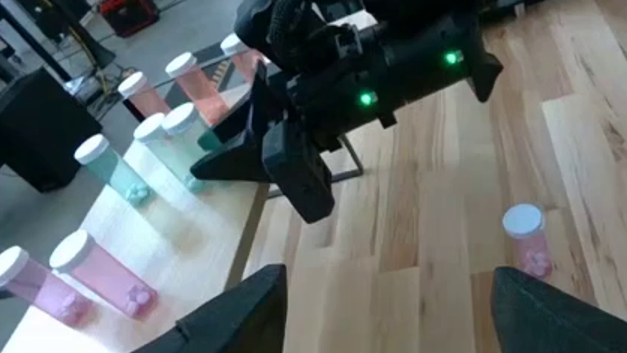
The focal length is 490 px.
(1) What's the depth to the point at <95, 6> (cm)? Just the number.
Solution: 496.0
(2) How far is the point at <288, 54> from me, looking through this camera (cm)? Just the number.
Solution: 30.3
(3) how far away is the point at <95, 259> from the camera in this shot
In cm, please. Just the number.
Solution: 29.4
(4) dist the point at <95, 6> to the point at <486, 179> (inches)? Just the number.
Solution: 208.7
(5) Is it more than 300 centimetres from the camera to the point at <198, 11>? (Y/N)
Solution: Y
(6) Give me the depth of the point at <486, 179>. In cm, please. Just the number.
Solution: 45.0
